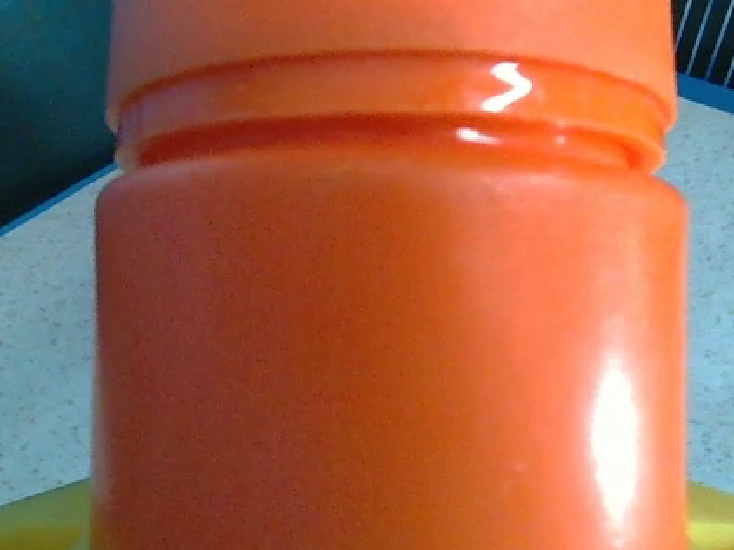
The depth of the spot at [447, 220] is 4.5 centimetres.
The depth of the spot at [242, 169] is 4.7 centimetres.
From the lens, the spot at [291, 404] is about 4.7 centimetres away.
From the lens, the spot at [348, 413] is about 4.6 centimetres away.
From the viewpoint of this photo, the spot at [51, 131] is 54.2 centimetres away.
Between the spot at [51, 460] and the spot at [228, 390], the one more in the foreground is the spot at [228, 390].
